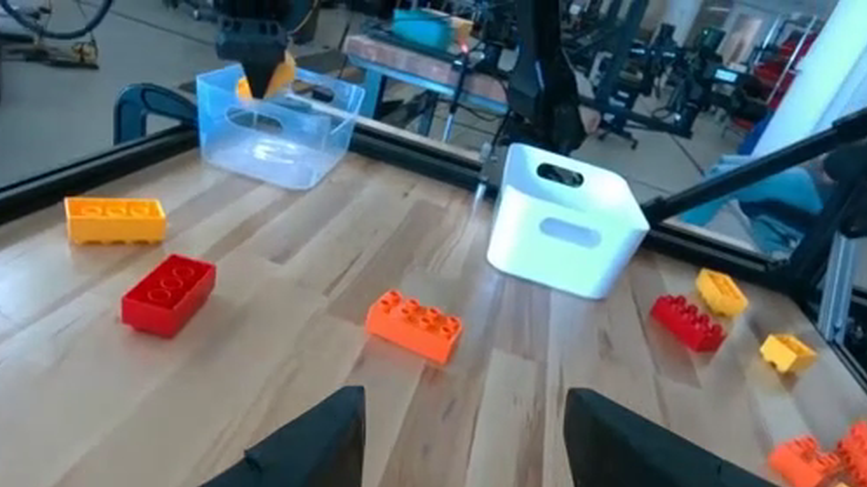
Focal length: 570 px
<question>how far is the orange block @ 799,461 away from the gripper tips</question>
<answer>15 in</answer>
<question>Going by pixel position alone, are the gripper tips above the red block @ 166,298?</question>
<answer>no</answer>
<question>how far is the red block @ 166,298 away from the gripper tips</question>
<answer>11 in</answer>
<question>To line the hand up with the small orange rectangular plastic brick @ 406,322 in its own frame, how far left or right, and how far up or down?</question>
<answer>left: 1 in / down: 3 in</answer>
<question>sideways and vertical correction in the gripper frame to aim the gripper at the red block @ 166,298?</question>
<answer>left: 7 in / down: 2 in</answer>
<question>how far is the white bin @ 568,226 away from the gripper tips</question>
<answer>17 in</answer>
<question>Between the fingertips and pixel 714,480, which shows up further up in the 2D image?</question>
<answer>the fingertips</answer>
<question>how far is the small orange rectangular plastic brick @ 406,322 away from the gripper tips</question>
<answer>11 in</answer>
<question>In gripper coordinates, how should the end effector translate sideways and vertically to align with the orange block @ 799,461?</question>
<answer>right: 10 in / down: 7 in</answer>
